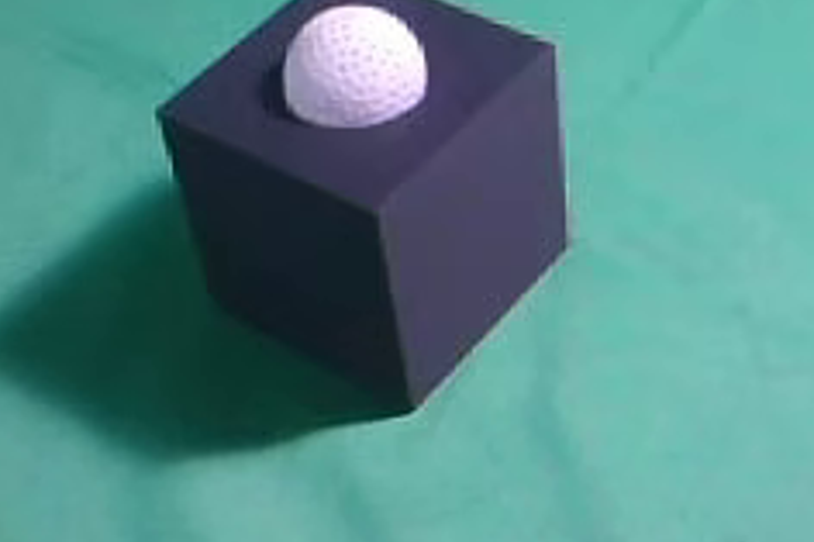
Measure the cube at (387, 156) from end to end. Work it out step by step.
True span: about 12.2 cm
Edges: (233, 311), (511, 33)
Span in pixels = sqrt((511 - 233)^2 + (311 - 33)^2) = 393 px
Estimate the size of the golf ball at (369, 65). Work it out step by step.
True span: about 3.9 cm
Edges: (284, 65), (425, 65)
Span in pixels = 425 - 284 = 141 px
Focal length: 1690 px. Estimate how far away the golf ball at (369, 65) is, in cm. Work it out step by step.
Depth = focal length * true span / span in pixels = 1690 * 3.9 / 141 = 46.7 cm
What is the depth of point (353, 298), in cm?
47.3
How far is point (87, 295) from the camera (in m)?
0.547
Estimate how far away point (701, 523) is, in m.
0.463
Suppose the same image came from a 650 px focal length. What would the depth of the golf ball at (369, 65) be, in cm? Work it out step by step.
Depth = focal length * true span / span in pixels = 650 * 3.9 / 141 = 18.0 cm
